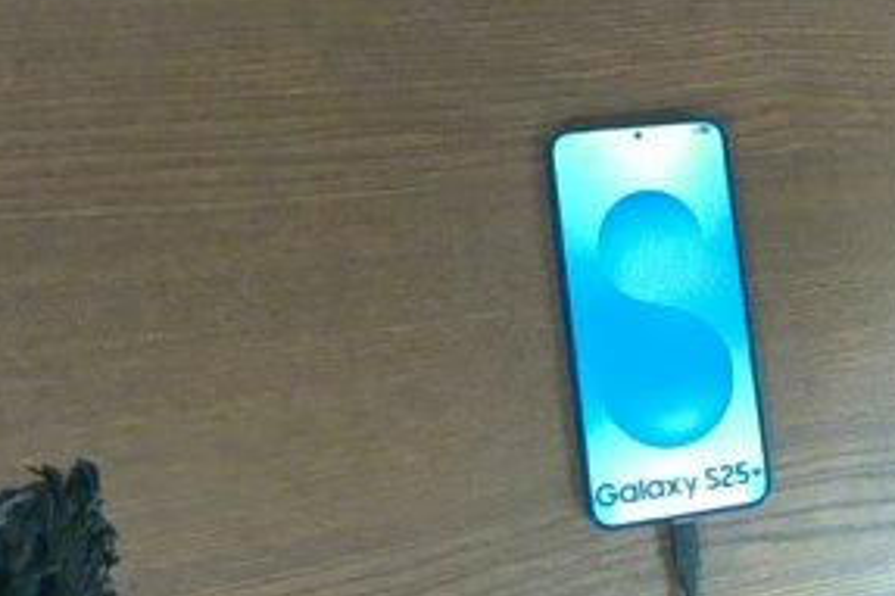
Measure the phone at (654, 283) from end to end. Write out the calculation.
Real size ~ 15.7 cm
Opposite edges: (637, 126), (681, 517)
Size in the image = sqrt((681 - 637)**2 + (517 - 126)**2) = 393 px
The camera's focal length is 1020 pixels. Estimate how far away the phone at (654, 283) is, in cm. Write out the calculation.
Distance from the camera = focal length * real size / size in the image = 1020 * 15.7 / 393 = 40.7 cm
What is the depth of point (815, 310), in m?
0.43
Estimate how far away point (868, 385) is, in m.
0.43
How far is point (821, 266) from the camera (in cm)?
43.6
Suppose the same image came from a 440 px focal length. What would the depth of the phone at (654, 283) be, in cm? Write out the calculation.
Distance from the camera = focal length * real size / size in the image = 440 * 15.7 / 393 = 17.6 cm
